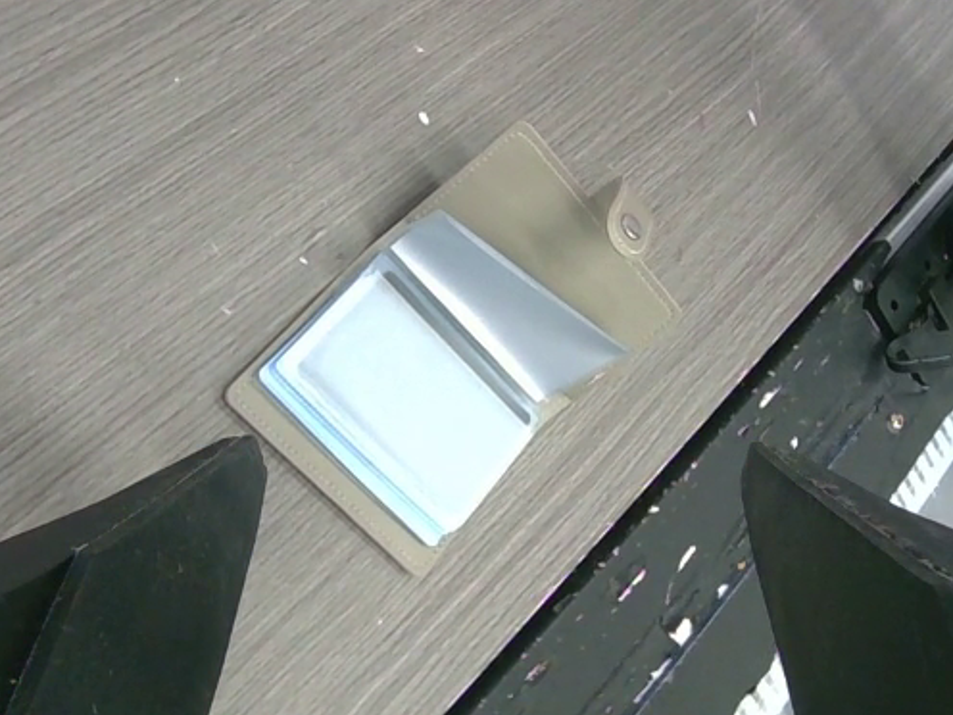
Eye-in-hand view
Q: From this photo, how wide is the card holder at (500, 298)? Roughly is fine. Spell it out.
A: One hundred three millimetres
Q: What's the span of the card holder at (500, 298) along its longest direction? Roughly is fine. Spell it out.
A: One hundred fifty-eight millimetres
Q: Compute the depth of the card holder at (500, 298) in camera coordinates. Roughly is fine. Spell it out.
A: Three hundred eighteen millimetres
